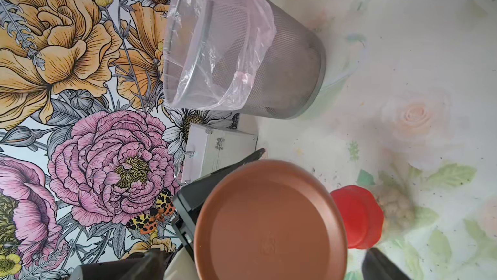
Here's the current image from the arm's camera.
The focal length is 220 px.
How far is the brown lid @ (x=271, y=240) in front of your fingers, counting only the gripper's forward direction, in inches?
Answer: approx. 0.4 in
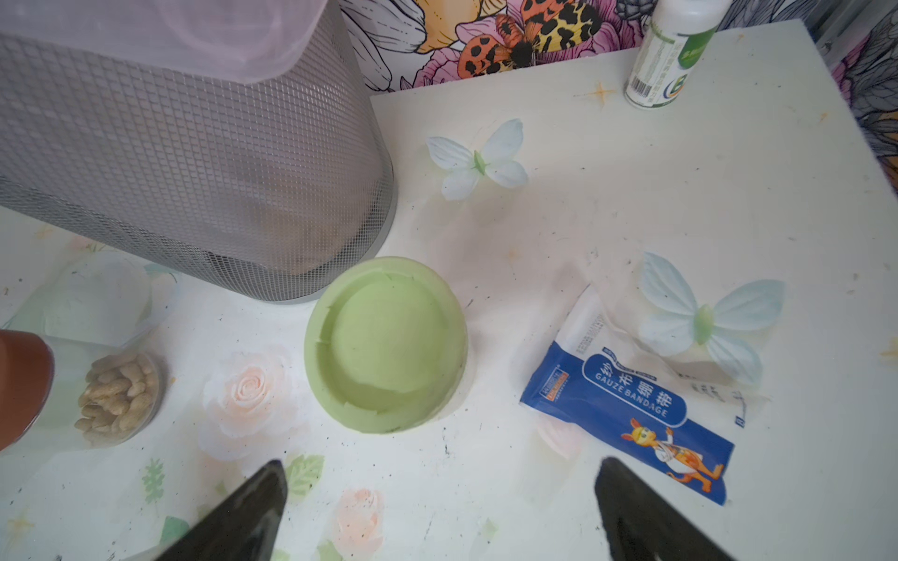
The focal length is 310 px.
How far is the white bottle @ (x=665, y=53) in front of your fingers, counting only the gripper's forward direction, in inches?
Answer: approx. 10.5 in
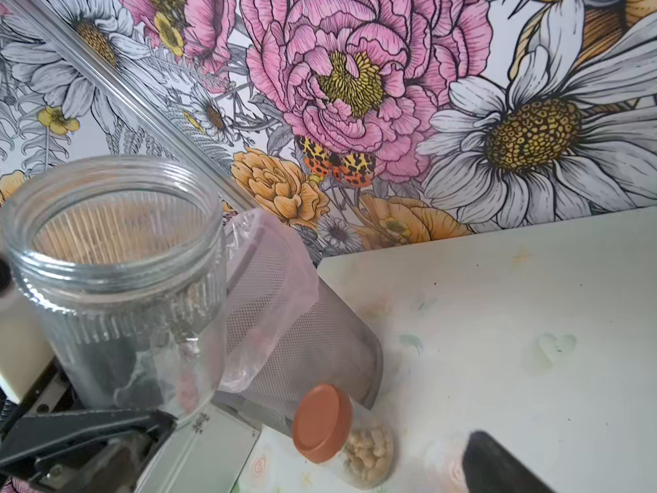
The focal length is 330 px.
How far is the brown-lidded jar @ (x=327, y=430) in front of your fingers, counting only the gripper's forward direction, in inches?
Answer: approx. 7.4 in
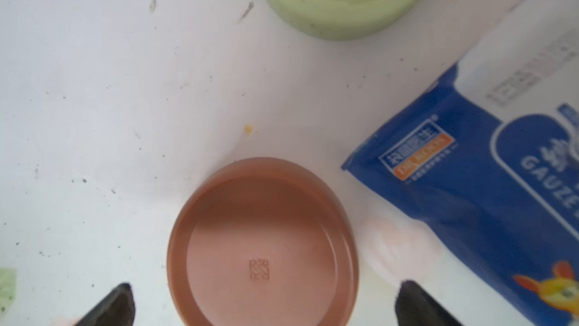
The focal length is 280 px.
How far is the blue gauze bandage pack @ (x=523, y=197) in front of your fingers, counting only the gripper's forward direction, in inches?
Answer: approx. 0.5 in
